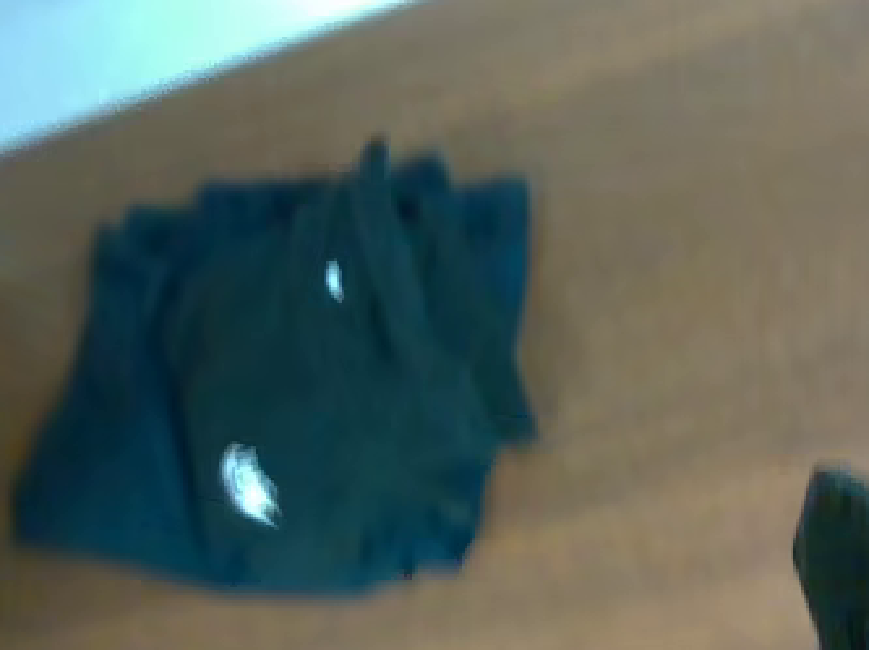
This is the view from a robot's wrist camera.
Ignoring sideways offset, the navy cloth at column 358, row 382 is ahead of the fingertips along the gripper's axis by 27.0 centimetres.
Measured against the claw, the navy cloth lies left.
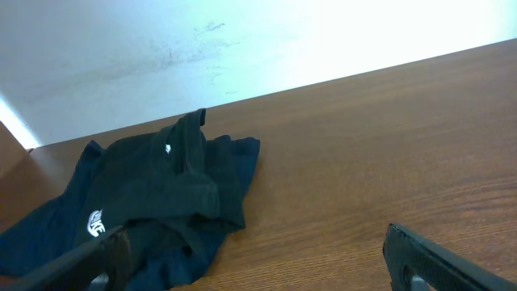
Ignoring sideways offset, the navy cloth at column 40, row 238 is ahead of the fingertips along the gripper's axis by 16.1 centimetres.
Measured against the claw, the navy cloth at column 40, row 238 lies left.
